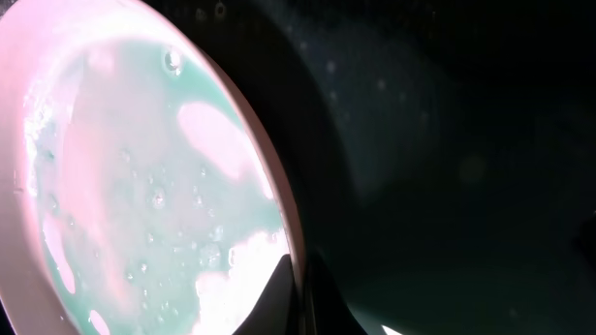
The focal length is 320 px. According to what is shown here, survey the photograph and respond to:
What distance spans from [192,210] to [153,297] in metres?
0.050

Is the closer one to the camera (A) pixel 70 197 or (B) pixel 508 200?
(B) pixel 508 200

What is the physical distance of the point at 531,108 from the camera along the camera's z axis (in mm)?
68

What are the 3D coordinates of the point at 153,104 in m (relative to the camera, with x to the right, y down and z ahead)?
(-0.053, -0.023, 0.116)

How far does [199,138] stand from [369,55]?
6.2 cm

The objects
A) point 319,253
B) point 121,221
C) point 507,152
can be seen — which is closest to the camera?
point 507,152

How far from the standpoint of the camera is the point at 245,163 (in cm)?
10.2

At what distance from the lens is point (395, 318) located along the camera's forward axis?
93 millimetres

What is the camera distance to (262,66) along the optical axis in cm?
9.9

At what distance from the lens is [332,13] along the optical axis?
3.34 inches

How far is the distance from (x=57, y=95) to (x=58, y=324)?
0.122m

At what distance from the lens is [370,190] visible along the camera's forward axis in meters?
0.089

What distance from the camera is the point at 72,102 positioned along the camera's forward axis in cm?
14.1

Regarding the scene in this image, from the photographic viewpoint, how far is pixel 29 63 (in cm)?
14.3

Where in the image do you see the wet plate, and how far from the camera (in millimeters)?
[136, 186], 130 millimeters

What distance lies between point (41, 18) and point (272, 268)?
0.143 metres

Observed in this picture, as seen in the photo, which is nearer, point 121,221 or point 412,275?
point 412,275

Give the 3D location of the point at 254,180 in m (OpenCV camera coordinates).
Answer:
(-0.014, 0.004, 0.101)
